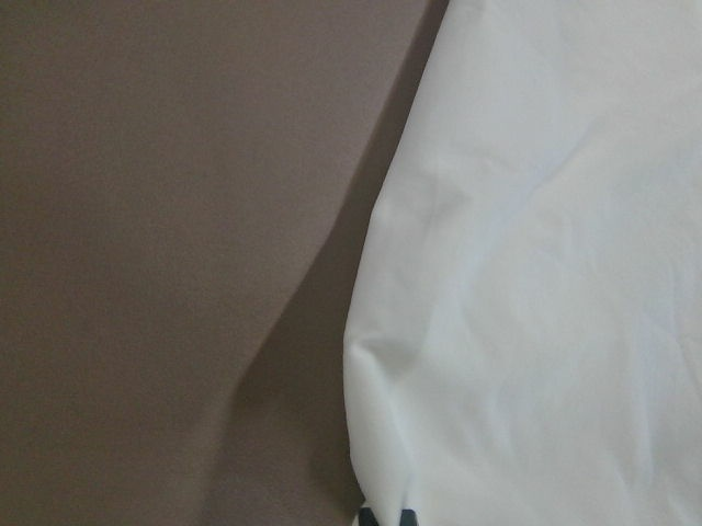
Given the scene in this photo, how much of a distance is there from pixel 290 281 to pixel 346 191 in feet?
0.133

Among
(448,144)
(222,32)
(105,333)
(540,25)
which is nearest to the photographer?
(105,333)

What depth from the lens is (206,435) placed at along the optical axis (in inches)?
6.37

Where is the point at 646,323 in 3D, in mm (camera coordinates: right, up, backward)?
(148, -29, -255)

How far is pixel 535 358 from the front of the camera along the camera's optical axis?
215mm

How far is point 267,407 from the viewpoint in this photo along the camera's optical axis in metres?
0.171

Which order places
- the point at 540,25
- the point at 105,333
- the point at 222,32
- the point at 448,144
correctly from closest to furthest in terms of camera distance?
1. the point at 105,333
2. the point at 222,32
3. the point at 448,144
4. the point at 540,25

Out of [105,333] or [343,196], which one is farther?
[343,196]

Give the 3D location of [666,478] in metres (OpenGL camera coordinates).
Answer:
(0.156, -0.105, -0.251)

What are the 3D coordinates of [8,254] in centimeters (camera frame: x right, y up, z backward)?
(-9.7, 0.3, -14.4)

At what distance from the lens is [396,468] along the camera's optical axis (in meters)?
0.165

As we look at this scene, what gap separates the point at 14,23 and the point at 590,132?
0.769 feet

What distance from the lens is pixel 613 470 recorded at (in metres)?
0.233

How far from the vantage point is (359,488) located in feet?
0.594

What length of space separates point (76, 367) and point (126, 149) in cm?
6.8

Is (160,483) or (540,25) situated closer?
(160,483)

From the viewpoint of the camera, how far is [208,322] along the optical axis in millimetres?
165

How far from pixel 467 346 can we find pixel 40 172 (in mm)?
155

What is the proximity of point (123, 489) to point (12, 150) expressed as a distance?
104 millimetres

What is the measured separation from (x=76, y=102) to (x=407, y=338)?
0.428ft

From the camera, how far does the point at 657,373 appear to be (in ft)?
0.843

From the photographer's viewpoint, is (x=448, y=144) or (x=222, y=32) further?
(x=448, y=144)

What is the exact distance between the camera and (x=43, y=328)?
14.6 centimetres
